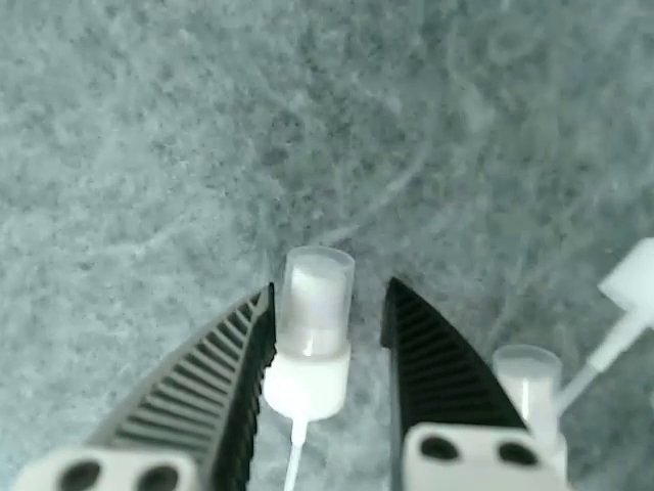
> depth of the point at 526,112 relative to the point at 539,459, how much more
(in cm) Return JSON.
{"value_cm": 4.8}
> Depth reading at the point at 319,21 (cm)? Return JSON.
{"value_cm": 11.9}
> Looking at this photo, is the point at 65,321 or the point at 625,29 farther from where the picture was taken? Return JSON.
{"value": "point at 65,321"}
